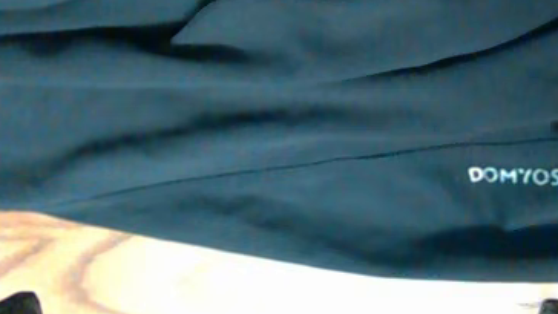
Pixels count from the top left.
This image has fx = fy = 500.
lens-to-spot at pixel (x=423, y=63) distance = 21.6 centimetres
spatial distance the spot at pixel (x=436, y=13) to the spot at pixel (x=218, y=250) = 17.7 centimetres
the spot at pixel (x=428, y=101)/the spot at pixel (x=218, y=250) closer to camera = the spot at pixel (x=428, y=101)
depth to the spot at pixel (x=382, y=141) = 23.6 centimetres
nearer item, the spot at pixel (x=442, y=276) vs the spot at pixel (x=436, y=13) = the spot at pixel (x=436, y=13)
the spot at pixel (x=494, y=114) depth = 21.3 centimetres
